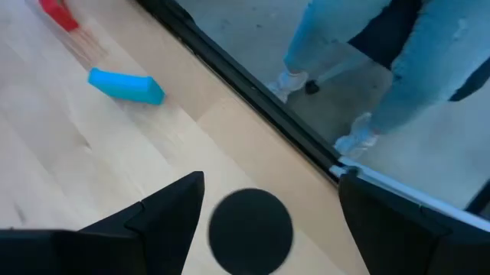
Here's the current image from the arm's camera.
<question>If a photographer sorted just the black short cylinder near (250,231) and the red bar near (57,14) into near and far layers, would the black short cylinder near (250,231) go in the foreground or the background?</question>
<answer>the foreground</answer>
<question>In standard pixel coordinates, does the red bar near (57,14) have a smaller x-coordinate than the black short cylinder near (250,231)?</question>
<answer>yes</answer>
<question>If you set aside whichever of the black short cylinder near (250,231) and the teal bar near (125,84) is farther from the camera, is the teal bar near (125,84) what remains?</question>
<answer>no</answer>
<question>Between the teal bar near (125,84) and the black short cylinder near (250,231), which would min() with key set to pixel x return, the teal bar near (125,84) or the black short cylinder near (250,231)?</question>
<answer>the teal bar</answer>
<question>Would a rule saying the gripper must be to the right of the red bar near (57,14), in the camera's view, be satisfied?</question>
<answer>yes</answer>
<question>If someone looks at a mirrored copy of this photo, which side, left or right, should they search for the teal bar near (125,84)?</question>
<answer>right</answer>
